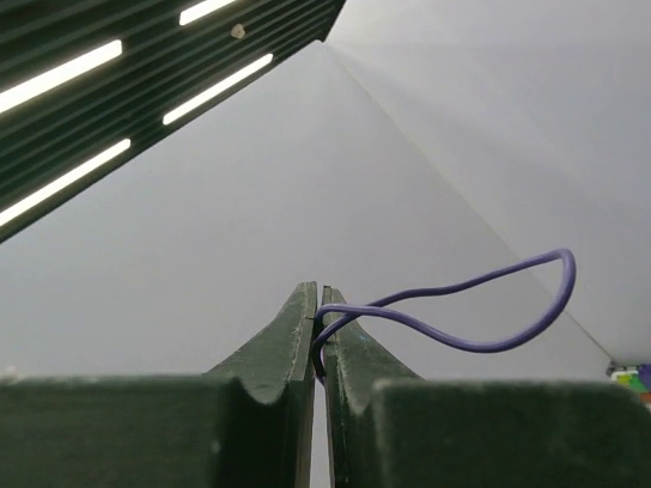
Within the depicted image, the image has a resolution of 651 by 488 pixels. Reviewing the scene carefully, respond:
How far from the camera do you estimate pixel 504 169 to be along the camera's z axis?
93.0cm

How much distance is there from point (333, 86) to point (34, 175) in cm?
285.2

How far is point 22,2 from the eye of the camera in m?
2.031

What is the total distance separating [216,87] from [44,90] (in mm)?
1654

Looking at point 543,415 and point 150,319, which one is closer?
point 543,415

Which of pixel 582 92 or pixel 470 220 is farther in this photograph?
pixel 470 220

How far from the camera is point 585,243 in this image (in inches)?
35.86

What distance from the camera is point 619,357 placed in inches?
40.55

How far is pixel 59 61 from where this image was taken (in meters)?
2.452

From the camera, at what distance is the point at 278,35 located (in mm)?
4113

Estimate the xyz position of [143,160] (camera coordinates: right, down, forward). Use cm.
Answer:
(-32.6, -14.8, 83.3)

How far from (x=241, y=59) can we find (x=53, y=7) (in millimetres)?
1903

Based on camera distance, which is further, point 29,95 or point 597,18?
point 29,95

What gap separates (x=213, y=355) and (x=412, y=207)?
505mm

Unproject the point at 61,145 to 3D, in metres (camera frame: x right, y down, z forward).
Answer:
(-1.749, -0.655, 3.075)

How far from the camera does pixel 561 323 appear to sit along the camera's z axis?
1.035 meters

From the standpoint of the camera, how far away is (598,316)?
39.32 inches
